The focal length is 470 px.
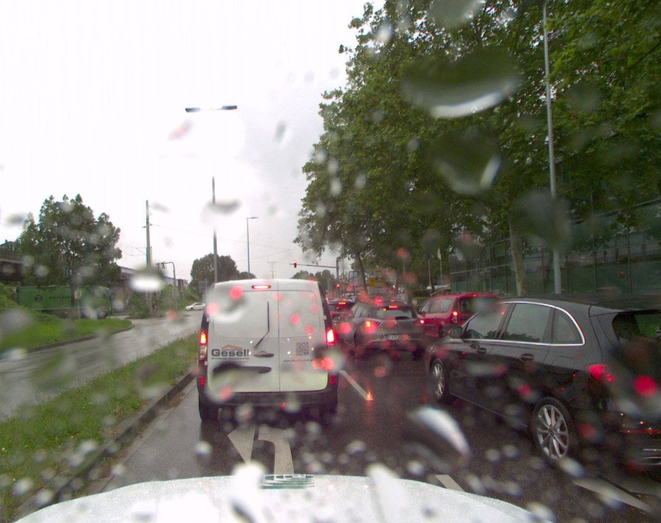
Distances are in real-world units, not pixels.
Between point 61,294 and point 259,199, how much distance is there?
5064 centimetres

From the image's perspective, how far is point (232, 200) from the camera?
18.3ft

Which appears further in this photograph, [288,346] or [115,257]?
[115,257]

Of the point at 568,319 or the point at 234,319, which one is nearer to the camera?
the point at 568,319

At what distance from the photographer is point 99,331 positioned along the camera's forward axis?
2471cm

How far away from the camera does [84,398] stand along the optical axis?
18.8 ft

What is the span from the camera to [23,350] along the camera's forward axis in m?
16.5

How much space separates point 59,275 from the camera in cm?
2873

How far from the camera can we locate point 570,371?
4.25 m

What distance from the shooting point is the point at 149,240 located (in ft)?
168

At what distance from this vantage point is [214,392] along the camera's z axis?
209 inches

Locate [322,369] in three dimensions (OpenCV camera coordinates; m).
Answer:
(-0.14, 1.27, 5.56)

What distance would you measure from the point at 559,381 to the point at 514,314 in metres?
1.26

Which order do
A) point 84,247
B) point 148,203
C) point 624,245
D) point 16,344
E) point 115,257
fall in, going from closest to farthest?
point 16,344 < point 624,245 < point 84,247 < point 115,257 < point 148,203

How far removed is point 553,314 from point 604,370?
0.90 m

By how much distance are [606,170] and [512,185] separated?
9.94 ft

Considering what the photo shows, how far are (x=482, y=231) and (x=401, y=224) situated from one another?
4.92 metres

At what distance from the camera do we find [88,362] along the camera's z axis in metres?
12.6

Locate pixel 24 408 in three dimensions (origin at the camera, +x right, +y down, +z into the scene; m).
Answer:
(-4.28, 2.01, 5.94)

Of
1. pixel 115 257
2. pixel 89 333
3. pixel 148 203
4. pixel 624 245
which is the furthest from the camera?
pixel 148 203

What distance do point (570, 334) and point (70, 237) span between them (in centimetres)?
3092

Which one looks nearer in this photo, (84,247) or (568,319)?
(568,319)

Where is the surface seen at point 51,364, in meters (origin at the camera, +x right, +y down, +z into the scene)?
(-7.97, 2.87, 12.31)
